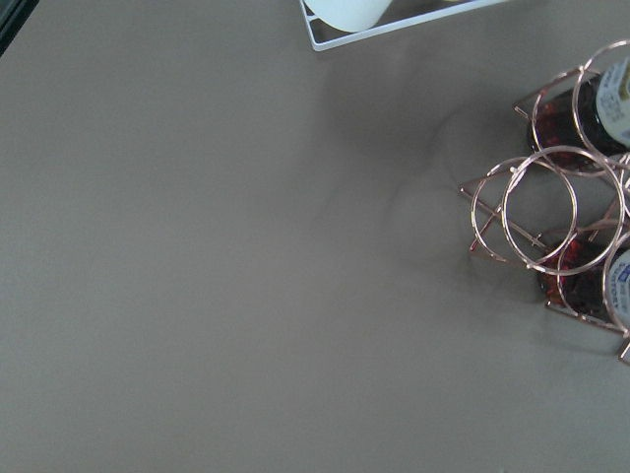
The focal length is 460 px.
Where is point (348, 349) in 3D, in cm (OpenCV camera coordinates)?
(3.0, 10.0, 41.7)

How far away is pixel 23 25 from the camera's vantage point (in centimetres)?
40.5

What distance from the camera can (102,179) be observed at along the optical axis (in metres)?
0.409

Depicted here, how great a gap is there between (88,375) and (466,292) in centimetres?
35.0

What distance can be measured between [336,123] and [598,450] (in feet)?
1.275

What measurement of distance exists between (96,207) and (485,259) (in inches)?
13.93

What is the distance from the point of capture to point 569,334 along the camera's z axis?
0.421 metres

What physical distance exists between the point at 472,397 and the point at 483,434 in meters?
0.036

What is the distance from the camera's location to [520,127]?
41.7 cm

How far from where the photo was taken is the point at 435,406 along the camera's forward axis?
0.419m

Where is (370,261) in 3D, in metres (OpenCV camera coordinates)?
(0.050, 0.020, 0.416)

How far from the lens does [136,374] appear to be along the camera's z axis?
0.413 meters

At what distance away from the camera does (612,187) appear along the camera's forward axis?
420mm

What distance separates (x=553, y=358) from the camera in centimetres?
42.1

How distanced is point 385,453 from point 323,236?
0.207 meters

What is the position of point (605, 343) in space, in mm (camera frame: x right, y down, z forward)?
(269, 96, 422)

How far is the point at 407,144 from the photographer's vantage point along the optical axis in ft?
1.362

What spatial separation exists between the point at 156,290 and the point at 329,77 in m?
0.247
